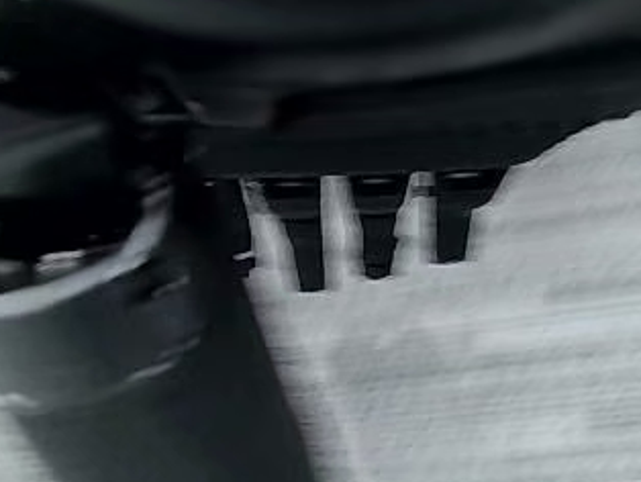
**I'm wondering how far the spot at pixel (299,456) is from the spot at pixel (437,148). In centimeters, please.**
5.2

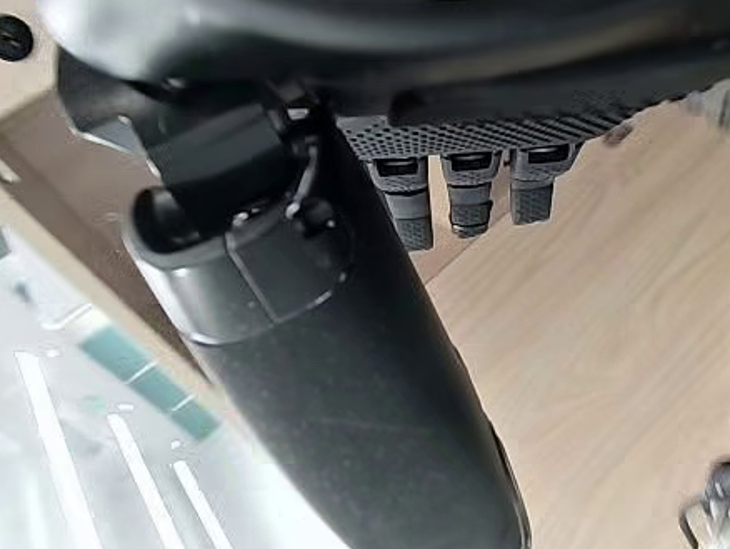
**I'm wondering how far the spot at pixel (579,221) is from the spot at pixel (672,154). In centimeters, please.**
17.5

